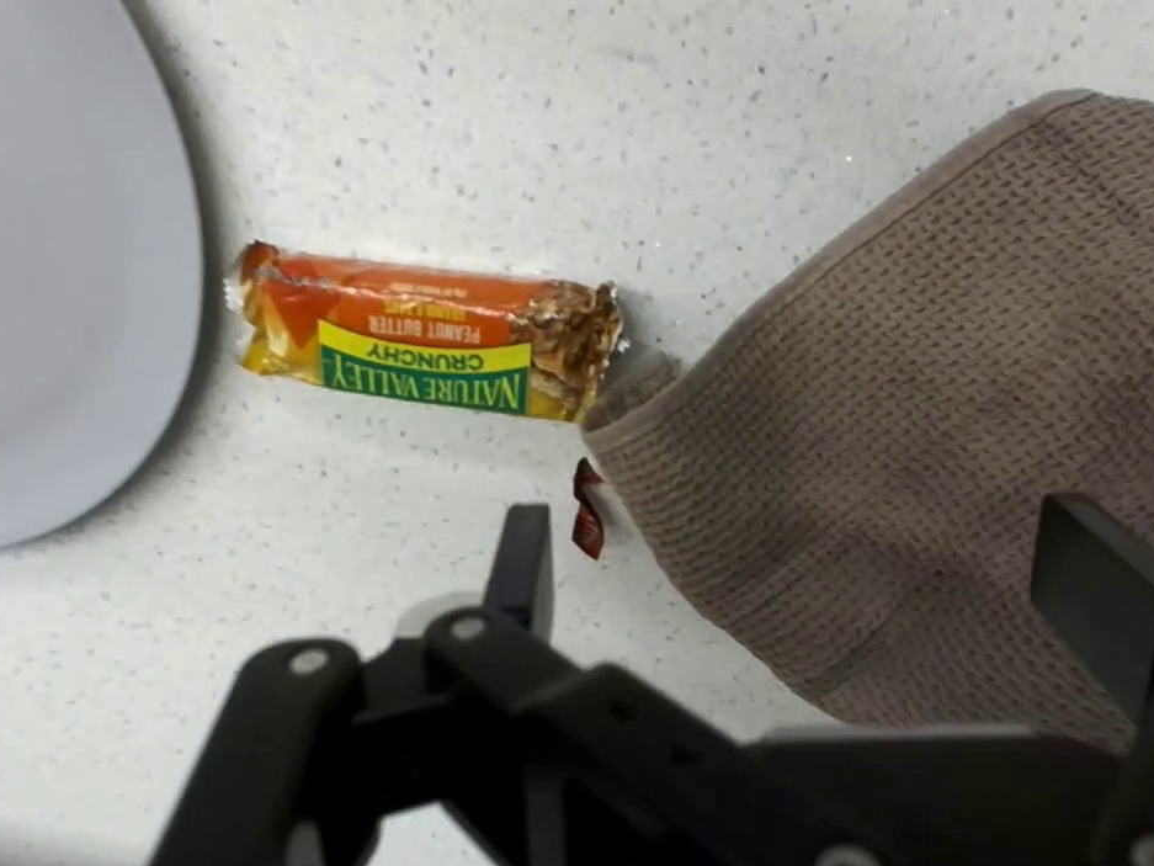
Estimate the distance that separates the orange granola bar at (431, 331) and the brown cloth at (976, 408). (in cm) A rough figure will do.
16cm

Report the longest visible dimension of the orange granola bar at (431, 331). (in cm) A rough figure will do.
12cm

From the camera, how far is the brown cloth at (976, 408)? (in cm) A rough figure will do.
26cm

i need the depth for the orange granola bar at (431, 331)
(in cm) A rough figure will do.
28cm

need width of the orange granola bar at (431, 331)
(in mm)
42mm

